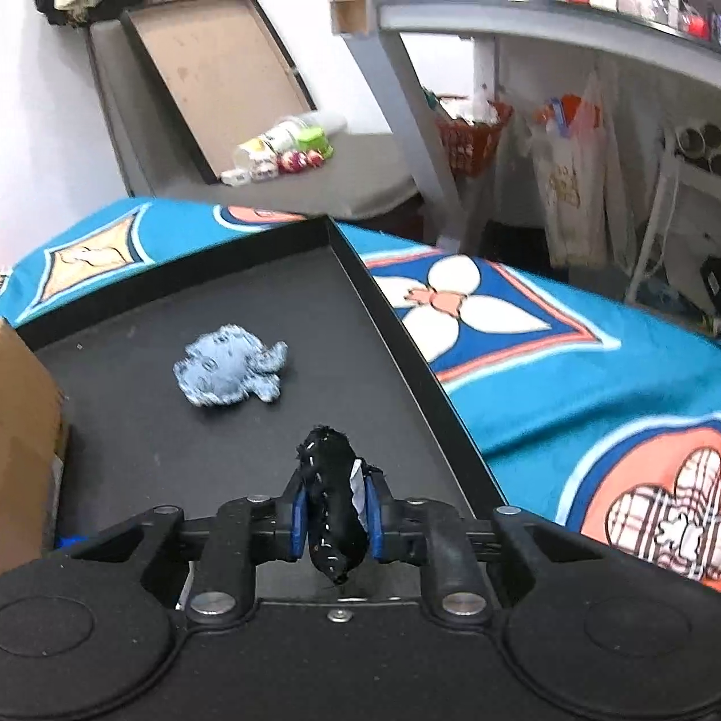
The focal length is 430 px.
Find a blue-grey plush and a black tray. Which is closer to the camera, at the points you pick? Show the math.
Blue-grey plush: pixel (228, 375), depth ≈ 25.5 cm
Black tray: pixel (236, 298), depth ≈ 33.2 cm
Compare the depths: 25.5 < 33.2
Closer to the camera: blue-grey plush
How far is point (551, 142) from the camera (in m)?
0.502
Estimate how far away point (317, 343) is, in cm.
28.8
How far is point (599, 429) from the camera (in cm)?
21.8
